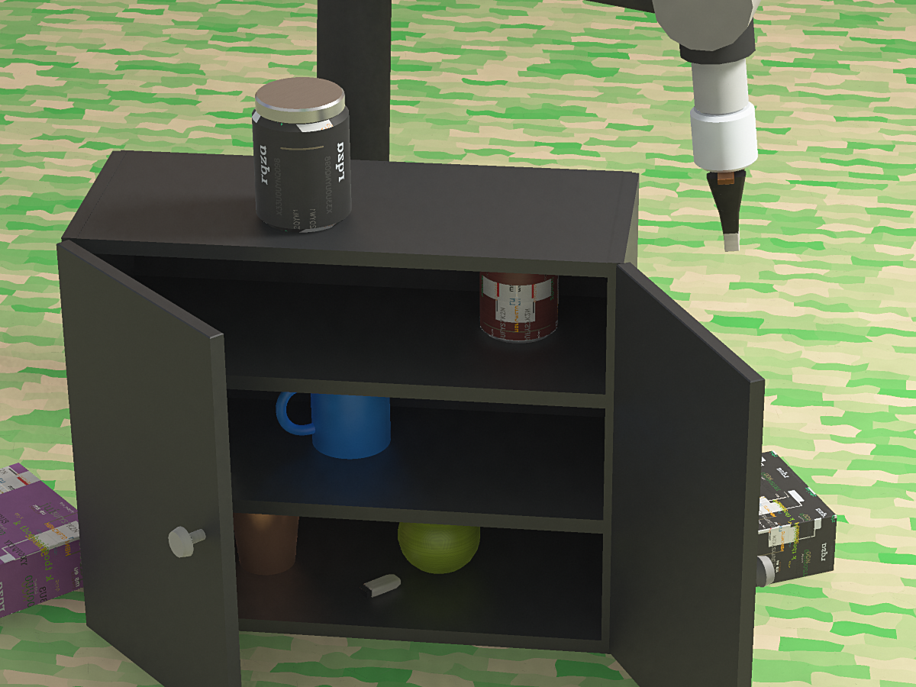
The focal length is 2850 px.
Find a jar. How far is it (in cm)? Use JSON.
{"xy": [301, 154], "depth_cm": 255.1}
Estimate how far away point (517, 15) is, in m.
4.26
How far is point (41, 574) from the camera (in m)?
2.79
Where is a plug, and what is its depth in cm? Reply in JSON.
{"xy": [379, 585], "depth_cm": 278.2}
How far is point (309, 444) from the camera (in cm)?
278.4
